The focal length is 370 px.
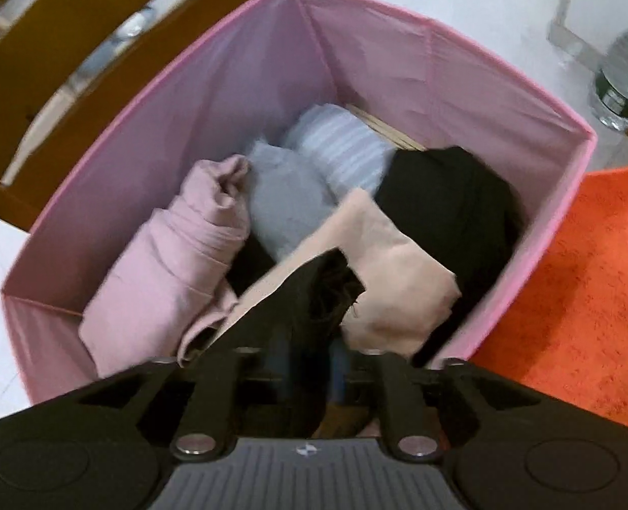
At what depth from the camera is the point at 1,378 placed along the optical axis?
42.51 inches

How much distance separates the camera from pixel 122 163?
0.265 meters

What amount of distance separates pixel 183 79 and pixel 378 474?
291 mm

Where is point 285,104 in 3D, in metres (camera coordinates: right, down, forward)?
(-0.026, -0.140, 0.334)

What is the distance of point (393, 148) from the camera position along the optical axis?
1.084ft

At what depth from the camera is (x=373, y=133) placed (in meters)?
0.333

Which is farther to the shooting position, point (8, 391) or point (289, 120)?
point (8, 391)

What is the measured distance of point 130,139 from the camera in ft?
0.850

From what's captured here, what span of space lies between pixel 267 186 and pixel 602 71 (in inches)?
38.05

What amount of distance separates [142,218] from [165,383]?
267 millimetres

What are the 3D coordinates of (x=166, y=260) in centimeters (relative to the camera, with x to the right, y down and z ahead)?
(-11.4, 0.5, 27.9)

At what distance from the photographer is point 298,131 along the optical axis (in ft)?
1.145

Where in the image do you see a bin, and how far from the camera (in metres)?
(419, 54), 0.250 metres

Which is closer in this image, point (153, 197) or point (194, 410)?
point (194, 410)

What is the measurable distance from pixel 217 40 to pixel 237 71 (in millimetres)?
34

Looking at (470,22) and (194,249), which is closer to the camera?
(194,249)

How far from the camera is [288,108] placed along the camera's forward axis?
0.339 metres

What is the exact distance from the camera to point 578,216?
28.6cm
